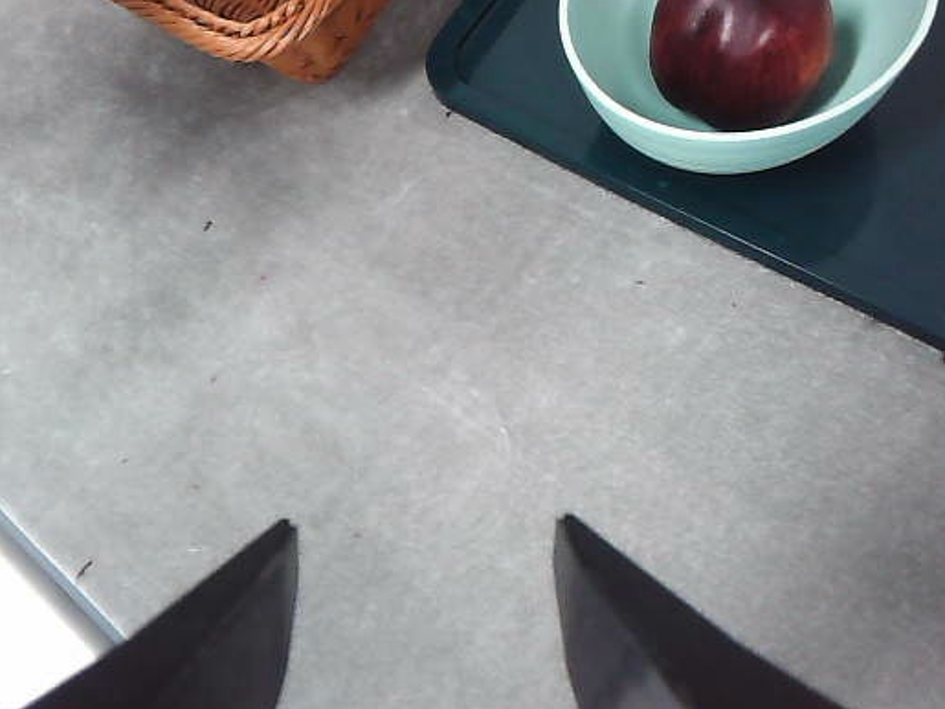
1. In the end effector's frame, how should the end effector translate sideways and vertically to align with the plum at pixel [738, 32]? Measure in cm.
10.5cm right; 7.0cm up
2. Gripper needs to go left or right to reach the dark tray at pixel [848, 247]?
Right
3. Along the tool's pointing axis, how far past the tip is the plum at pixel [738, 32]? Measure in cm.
Roughly 19.2cm
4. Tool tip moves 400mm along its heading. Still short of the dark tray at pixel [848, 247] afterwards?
No
